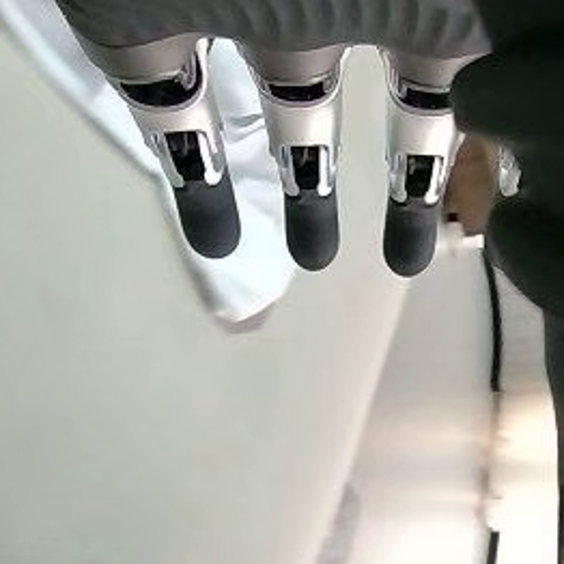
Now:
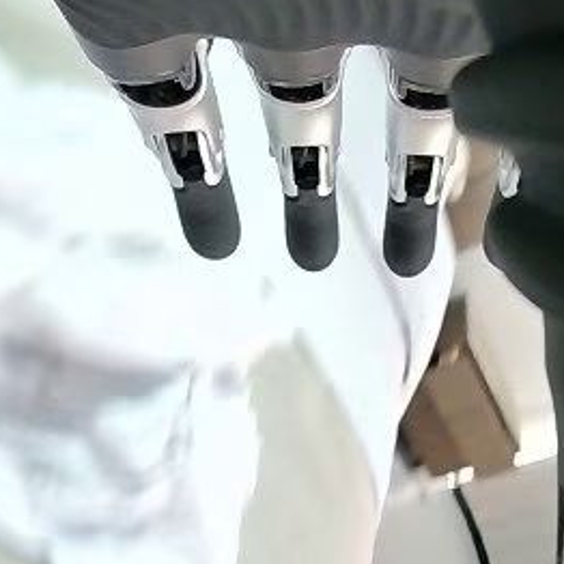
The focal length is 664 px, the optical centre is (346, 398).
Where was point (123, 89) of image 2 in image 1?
on the gripper
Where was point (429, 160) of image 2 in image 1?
on the gripper
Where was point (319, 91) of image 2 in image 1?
on the gripper
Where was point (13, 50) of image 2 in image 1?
out of view
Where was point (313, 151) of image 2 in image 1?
on the gripper
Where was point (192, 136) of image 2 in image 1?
on the gripper
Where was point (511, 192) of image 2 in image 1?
on the gripper
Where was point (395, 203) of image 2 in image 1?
on the gripper
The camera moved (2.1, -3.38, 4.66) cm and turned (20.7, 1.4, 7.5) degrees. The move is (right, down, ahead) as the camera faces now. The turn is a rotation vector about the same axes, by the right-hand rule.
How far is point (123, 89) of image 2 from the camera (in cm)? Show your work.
In image 1: it moves with the camera, so can't triangulate
Depth ≈ 11.5 cm
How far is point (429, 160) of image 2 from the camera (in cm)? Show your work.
In image 1: it moves with the camera, so can't triangulate
Depth ≈ 13.3 cm
